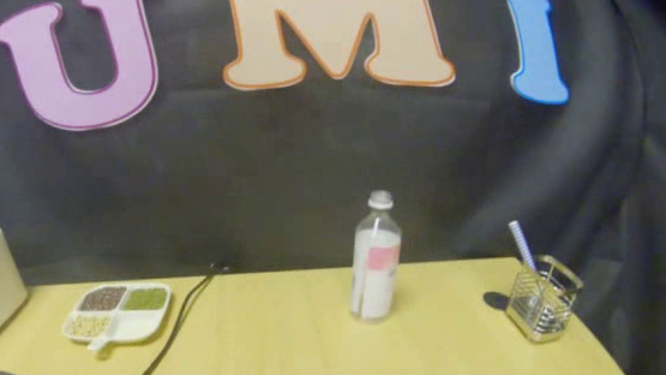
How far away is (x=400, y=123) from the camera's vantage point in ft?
1.86

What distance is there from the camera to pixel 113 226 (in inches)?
21.85

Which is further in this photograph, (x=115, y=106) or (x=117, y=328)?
(x=115, y=106)

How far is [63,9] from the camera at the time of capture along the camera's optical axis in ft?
1.45

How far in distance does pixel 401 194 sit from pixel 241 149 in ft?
0.82

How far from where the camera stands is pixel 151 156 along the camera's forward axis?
0.54 metres

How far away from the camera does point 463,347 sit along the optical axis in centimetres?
41.3

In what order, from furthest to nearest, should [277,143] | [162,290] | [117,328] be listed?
1. [277,143]
2. [162,290]
3. [117,328]

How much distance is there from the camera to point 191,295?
50.3cm

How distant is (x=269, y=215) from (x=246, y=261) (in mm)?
97

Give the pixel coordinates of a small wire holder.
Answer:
[540, 297]

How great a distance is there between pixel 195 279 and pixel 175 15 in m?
0.46

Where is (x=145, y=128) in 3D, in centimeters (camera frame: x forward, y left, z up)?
(52.1, 26.3, 11.2)

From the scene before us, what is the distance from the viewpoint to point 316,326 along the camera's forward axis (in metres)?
0.45

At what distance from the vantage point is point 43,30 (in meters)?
0.44

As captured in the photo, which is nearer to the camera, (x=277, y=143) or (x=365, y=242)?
(x=365, y=242)

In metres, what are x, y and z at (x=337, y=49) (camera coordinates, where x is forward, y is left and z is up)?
(0.524, -0.023, 0.222)

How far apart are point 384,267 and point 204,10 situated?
452 millimetres

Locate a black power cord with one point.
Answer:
[159, 349]

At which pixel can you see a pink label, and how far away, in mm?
(376,256), 439 mm
